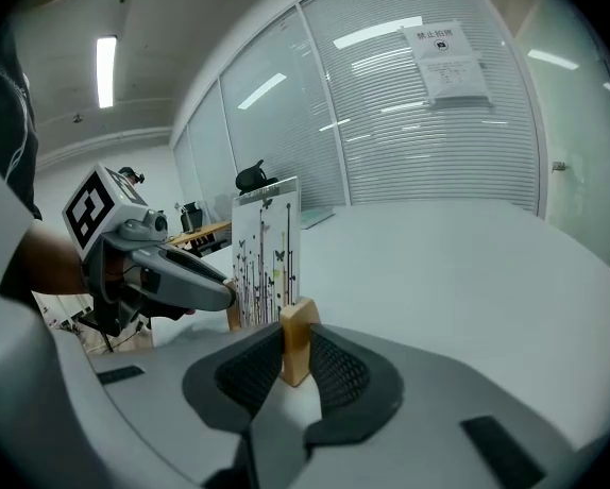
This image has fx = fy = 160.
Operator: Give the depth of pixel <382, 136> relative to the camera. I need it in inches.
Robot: Roughly 28.7 inches.
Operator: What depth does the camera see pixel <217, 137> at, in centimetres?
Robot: Roughly 155.8 centimetres.
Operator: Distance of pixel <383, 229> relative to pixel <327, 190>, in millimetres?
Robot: Roughly 704 millimetres.
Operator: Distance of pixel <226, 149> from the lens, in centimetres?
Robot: Roughly 153.8 centimetres.
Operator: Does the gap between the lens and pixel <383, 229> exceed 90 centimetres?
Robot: No.
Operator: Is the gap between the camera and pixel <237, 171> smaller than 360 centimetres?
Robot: Yes.
